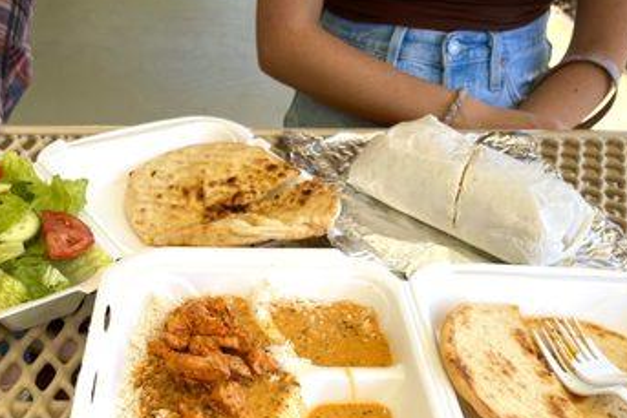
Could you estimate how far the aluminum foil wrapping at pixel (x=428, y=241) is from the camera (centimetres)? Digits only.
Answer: 65.9
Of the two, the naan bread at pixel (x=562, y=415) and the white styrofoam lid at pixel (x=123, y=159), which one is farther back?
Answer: white styrofoam lid
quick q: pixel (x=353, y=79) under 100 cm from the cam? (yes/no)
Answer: Yes.
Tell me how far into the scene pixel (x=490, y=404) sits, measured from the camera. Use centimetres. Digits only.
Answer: 49.9
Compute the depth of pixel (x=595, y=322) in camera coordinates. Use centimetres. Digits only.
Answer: 58.2
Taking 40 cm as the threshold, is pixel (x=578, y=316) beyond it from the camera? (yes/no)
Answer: Yes.
